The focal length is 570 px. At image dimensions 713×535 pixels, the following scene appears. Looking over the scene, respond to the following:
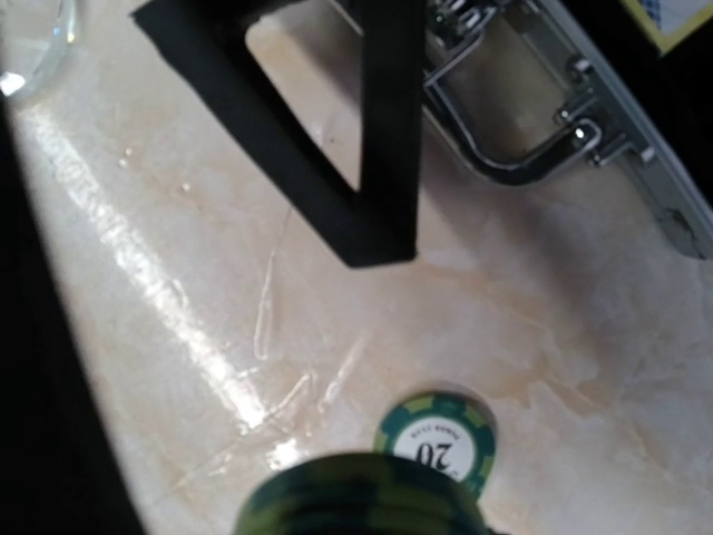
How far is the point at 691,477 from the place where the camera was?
0.181 meters

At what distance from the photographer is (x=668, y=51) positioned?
13.9 cm

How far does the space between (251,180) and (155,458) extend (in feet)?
0.334

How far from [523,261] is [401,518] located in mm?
123

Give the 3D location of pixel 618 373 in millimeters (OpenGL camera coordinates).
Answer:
(89, -35, -177)

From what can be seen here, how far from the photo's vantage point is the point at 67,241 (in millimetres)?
178

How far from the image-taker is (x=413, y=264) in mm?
175

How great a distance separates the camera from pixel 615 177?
0.169 meters

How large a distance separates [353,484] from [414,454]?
11.5 cm

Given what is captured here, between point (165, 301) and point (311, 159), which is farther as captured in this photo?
point (165, 301)

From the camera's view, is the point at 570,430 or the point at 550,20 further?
the point at 570,430

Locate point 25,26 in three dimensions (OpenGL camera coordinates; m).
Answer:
(-0.110, 0.082, -0.168)

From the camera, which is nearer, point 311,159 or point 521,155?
point 311,159

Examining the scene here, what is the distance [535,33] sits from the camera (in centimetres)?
14.8

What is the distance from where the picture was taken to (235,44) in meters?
0.118

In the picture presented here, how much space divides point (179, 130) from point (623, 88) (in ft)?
0.424

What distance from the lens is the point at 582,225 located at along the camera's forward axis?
17.1 centimetres

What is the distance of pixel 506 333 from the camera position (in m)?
0.177

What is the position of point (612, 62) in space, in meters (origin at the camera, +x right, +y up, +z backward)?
(0.067, 0.053, -0.134)

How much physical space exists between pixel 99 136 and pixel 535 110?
0.453 ft

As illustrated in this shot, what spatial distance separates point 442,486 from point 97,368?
0.489ft
